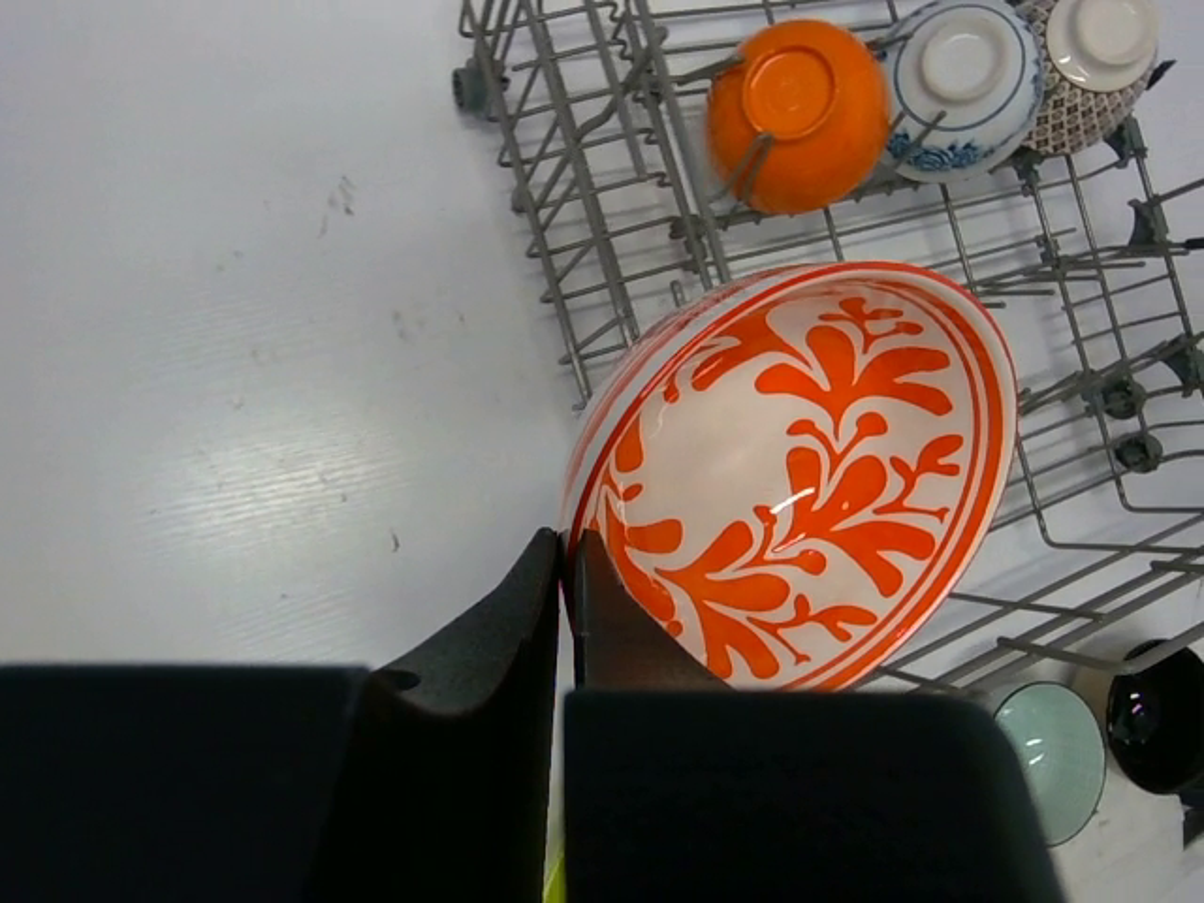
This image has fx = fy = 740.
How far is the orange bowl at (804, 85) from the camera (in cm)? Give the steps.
Physical span ≈ 10.6 cm
Edges: (708, 117), (887, 117)
Apparent span = 887 - 708 = 179 px
Depth = focal length × physical span / apparent span = 740 × 10.6 / 179 = 43.8 cm
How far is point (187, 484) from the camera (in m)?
0.418
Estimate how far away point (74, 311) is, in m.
0.408
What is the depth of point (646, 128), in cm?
47.2
